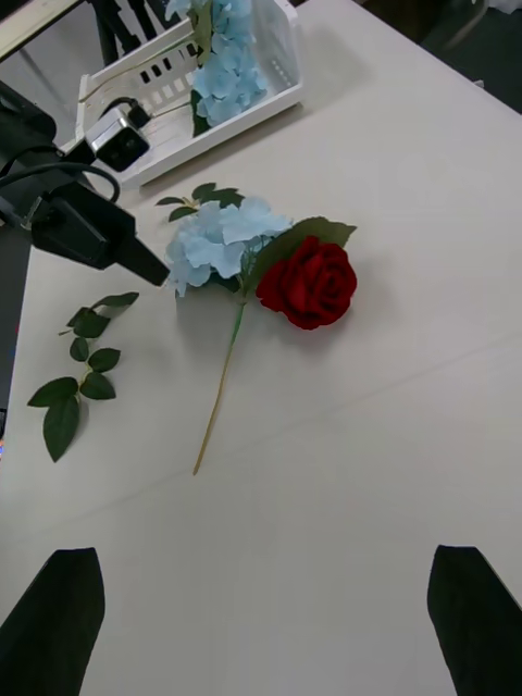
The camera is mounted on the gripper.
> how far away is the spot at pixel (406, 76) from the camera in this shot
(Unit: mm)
612 millimeters
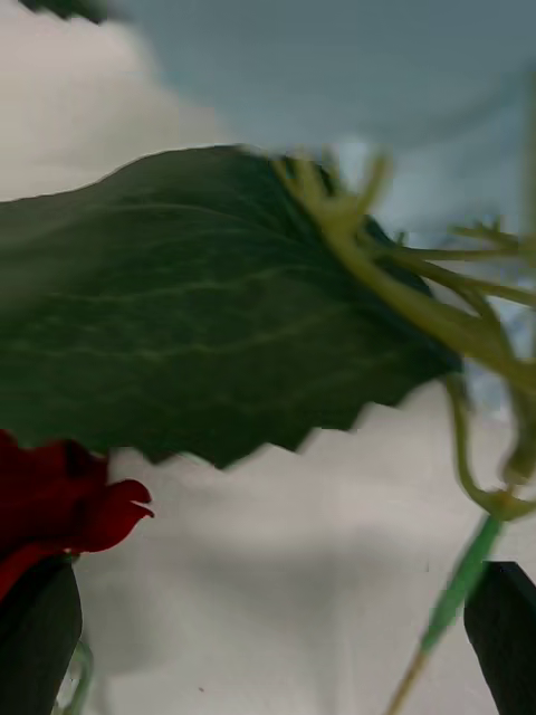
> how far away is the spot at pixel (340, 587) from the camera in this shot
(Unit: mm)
139 millimeters
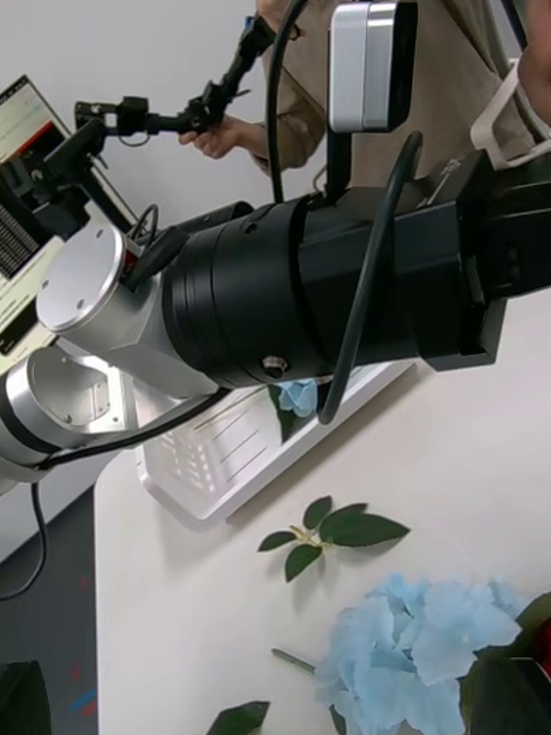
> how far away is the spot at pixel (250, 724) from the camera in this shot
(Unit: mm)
467 millimeters
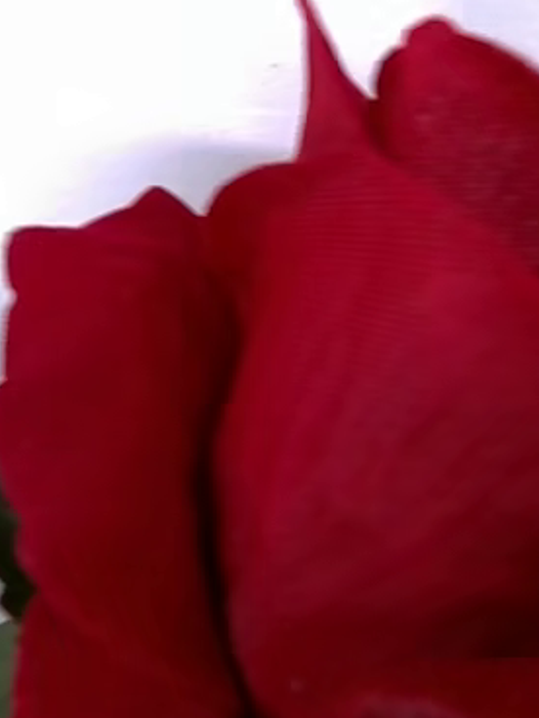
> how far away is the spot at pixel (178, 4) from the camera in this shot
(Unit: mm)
92 millimeters
